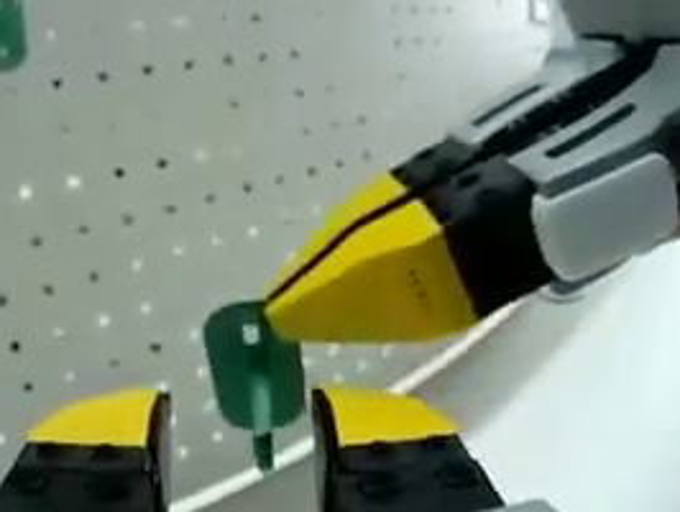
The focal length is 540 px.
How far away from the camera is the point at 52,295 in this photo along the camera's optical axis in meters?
0.253

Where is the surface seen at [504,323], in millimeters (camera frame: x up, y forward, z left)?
(-74, 540, -169)

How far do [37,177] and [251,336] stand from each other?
0.170m

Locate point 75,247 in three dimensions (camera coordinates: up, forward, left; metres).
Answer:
(0.001, 0.257, 0.135)

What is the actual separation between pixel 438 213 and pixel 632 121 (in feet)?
0.163

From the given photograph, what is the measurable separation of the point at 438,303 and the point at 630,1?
9.5cm

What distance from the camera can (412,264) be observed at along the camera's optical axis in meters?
0.116

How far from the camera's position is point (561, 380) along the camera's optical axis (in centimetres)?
42.7

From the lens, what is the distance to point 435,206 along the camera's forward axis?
0.122 metres

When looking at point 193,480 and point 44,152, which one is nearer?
point 44,152

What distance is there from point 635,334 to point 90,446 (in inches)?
19.41

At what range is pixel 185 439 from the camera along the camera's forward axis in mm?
323

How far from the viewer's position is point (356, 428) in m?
0.097

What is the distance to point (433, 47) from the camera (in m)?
0.421

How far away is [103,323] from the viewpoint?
0.275 meters

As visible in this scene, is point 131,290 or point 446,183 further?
point 131,290

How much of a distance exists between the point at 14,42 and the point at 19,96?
27mm

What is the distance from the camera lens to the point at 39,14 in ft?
0.719

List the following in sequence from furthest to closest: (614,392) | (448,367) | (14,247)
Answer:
(448,367) → (614,392) → (14,247)

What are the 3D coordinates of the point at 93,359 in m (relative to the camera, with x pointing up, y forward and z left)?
(-0.062, 0.275, 0.131)

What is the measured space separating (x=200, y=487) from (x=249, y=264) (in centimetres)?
15.8

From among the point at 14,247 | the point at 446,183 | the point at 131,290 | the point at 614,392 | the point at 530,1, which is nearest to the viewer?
the point at 446,183
